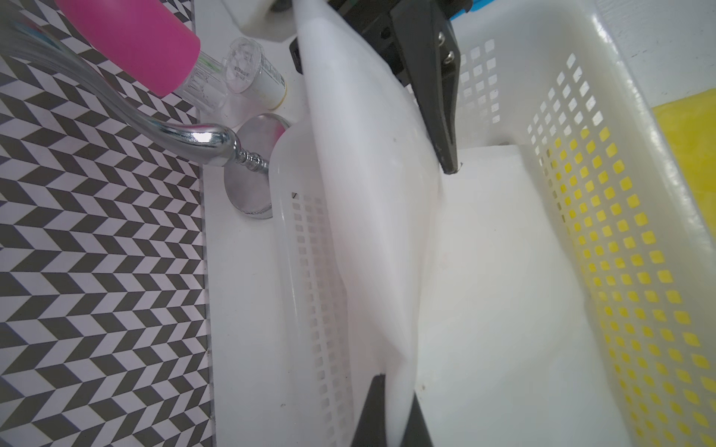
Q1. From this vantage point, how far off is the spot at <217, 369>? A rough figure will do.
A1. Approx. 0.40 m.

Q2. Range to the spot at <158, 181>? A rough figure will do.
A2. Approx. 0.39 m.

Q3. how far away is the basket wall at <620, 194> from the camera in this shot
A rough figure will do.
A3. Approx. 0.18 m.

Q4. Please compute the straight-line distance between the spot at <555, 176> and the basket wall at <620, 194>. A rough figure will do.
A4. Approx. 0.06 m.

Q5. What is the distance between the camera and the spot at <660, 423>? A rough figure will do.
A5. Approx. 0.19 m.

